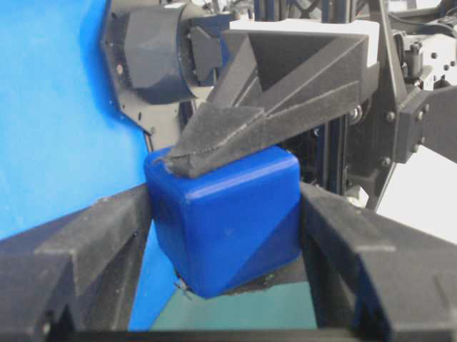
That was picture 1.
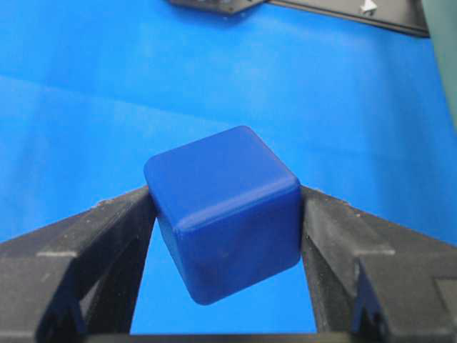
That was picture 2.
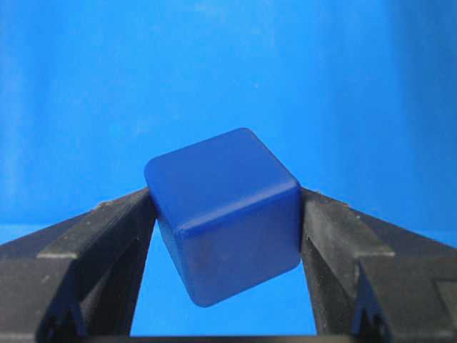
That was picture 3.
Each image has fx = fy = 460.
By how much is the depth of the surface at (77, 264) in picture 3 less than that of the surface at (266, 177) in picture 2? 4 cm
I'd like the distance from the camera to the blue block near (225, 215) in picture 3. About 13 cm
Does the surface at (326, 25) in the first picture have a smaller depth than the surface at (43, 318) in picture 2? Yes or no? No
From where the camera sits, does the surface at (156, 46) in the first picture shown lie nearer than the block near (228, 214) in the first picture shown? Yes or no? No
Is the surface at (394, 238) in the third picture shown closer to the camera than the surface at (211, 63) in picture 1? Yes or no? Yes
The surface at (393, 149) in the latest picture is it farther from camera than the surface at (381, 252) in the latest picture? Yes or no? Yes
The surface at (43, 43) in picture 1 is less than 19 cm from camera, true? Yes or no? No
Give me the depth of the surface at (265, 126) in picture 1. About 14 cm
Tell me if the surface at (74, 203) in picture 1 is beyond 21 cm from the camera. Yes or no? Yes
